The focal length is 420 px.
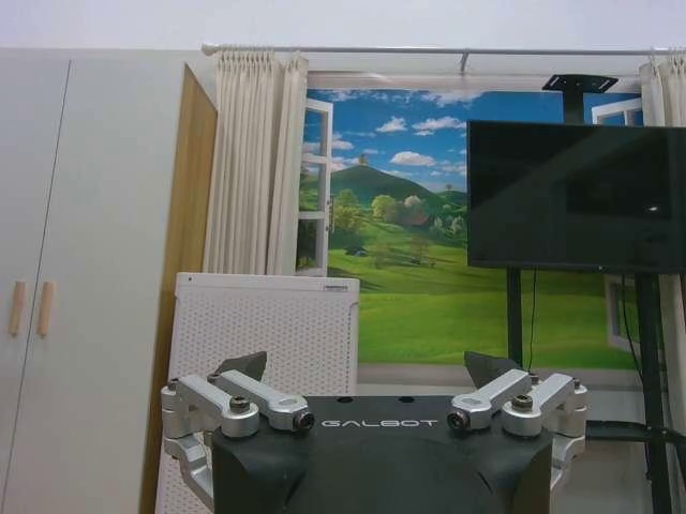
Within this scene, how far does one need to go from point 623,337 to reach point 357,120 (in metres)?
1.453

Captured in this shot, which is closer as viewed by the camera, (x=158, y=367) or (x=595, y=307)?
(x=158, y=367)

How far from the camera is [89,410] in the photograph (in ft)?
4.097

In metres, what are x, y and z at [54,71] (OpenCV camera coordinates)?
(-0.996, -0.652, 1.422)

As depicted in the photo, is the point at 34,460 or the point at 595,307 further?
the point at 595,307

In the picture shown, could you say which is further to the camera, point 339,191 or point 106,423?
point 339,191

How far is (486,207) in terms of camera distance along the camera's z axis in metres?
1.538

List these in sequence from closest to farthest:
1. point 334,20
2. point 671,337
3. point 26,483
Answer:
point 26,483, point 671,337, point 334,20

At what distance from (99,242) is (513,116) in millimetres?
1735

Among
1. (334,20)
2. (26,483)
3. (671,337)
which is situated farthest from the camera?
(334,20)

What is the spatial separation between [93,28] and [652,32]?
8.651 ft

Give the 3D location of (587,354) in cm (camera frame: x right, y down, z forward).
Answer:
(99.0, 38.2, 170.2)

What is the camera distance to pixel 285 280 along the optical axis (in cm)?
126.4

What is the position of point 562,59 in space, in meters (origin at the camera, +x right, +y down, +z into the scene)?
(0.991, -0.925, 1.902)

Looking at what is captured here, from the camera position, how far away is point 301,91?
5.965ft

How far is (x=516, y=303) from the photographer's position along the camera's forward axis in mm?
1607

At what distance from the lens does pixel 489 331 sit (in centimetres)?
173.3

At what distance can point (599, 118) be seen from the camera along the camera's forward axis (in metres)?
1.858

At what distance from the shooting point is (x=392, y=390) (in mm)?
1576

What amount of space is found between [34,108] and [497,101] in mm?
1812

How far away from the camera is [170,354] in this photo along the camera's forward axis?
124.6cm

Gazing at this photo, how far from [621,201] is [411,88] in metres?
0.990

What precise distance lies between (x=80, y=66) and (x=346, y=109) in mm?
1032
